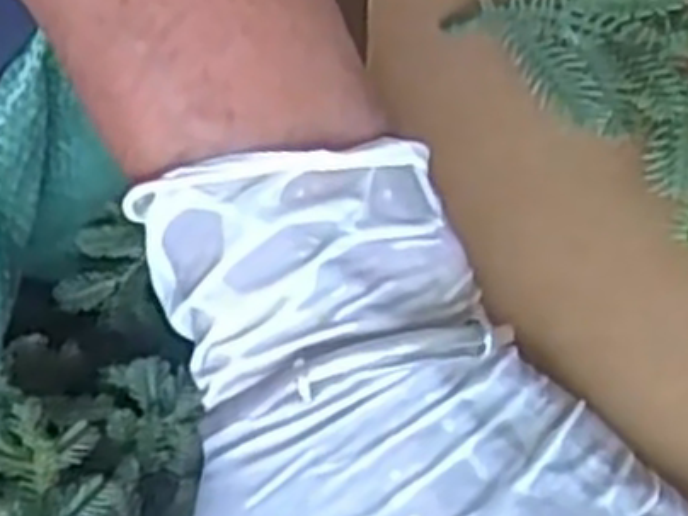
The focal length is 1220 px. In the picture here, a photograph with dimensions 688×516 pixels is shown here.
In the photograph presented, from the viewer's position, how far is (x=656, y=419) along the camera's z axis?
0.268 m

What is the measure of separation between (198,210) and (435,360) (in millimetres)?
53

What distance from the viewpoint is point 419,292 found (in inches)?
9.41

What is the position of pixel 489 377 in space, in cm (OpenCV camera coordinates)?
(2.9, 2.3, 24.1)

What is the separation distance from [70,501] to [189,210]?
8.41 inches

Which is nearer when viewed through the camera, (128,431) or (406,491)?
(406,491)

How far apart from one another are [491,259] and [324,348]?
0.074 m

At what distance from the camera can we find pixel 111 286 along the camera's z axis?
0.513 metres

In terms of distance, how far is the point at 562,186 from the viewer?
0.291 meters

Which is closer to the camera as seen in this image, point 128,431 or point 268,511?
point 268,511

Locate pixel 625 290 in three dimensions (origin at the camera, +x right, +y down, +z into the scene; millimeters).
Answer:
(65, 8, 280)

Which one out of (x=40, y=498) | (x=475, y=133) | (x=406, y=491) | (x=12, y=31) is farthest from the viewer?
(x=40, y=498)

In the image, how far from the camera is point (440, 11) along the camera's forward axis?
317 millimetres

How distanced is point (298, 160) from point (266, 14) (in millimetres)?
32

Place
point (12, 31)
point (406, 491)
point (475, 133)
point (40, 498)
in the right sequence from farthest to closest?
point (40, 498)
point (12, 31)
point (475, 133)
point (406, 491)

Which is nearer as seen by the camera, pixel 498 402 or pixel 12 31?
pixel 498 402

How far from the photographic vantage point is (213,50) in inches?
9.21

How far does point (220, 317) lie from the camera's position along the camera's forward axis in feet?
0.760

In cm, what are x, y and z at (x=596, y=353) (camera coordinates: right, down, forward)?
(5.7, 2.2, 27.5)

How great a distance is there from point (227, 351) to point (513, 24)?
116 millimetres

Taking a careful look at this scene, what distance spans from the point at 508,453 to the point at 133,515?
0.763ft

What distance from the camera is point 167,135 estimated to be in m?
0.234

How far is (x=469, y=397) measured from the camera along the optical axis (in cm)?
23.5
